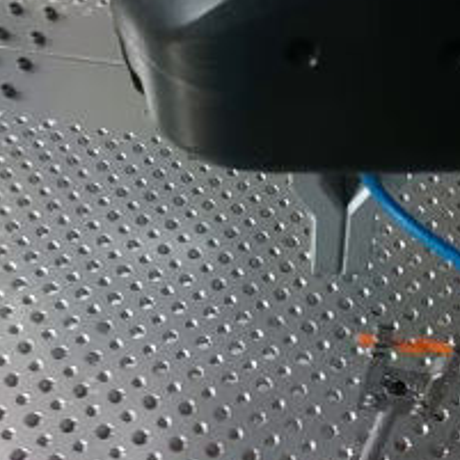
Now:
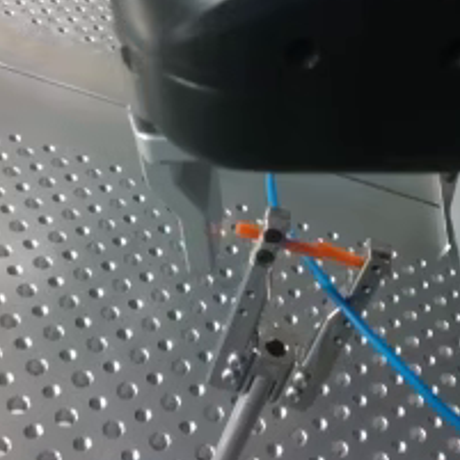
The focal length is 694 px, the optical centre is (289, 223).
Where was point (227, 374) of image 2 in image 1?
[372, 405]
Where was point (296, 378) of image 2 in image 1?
[421, 406]
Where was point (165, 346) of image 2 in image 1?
[330, 315]
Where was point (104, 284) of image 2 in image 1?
[275, 269]
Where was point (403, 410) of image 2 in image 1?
out of view
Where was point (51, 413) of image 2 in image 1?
[255, 383]
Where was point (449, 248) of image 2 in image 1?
out of view
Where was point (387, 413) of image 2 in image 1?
out of view
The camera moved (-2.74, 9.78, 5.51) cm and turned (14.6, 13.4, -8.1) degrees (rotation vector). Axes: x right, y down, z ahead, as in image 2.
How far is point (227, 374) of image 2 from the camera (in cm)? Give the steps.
Same point in image 1: (372, 405)
Lens distortion: small
With the camera's turn undone = (372, 405) rotated by (-14.6, -13.4, 8.1) degrees = (165, 613)
Parallax in y = 613 − 374 = 239 px
Pixels from centre = 613 − 223 = 390 px
Depth = (focal length × move down − pixels from centre × move ahead) / parallax = (694 × 9.78 − 390 × 5.51) / 239 = (6787.32 − 2148.9) / 239 = 4638.42 / 239 = 19.4 cm
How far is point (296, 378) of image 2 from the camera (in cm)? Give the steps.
Same point in image 1: (421, 406)
Lens distortion: small
With the camera's turn undone = (421, 406) rotated by (-14.6, -13.4, 8.1) degrees = (219, 617)
Parallax in y = 617 − 378 = 239 px
Pixels from centre = 617 − 223 = 394 px
Depth = (focal length × move down − pixels from centre × move ahead) / parallax = (694 × 9.78 − 394 × 5.51) / 239 = (6787.32 − 2170.94) / 239 = 4616.38 / 239 = 19.3 cm
